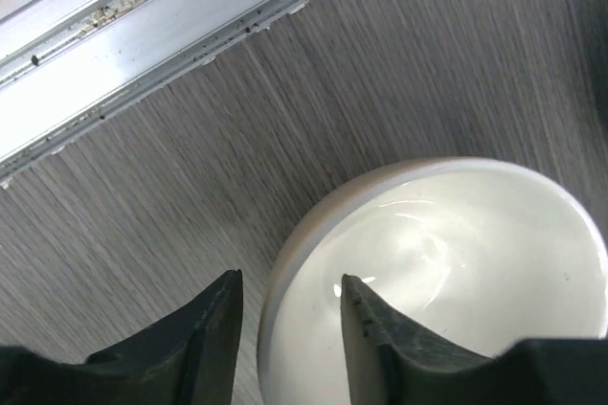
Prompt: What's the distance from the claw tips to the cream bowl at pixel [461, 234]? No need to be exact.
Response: ~8 centimetres

